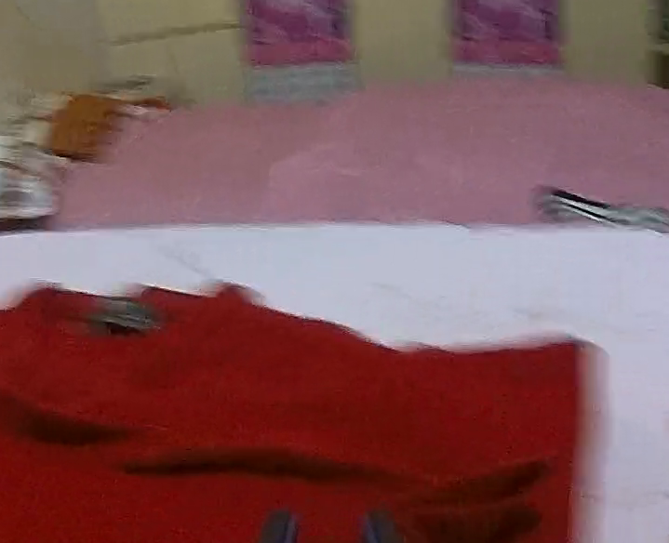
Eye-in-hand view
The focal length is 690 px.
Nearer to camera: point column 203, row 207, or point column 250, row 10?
Point column 203, row 207, by the look of it.
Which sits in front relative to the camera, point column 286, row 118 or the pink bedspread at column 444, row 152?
The pink bedspread at column 444, row 152, it seems.
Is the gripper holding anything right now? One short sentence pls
No, the gripper tips look open with nothing held between them.
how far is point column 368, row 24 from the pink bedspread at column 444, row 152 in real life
The distance is about 1.27 meters.
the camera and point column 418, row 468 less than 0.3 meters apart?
yes
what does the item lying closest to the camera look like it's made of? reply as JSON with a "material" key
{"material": "fabric"}
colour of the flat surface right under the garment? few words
white, slightly bluish
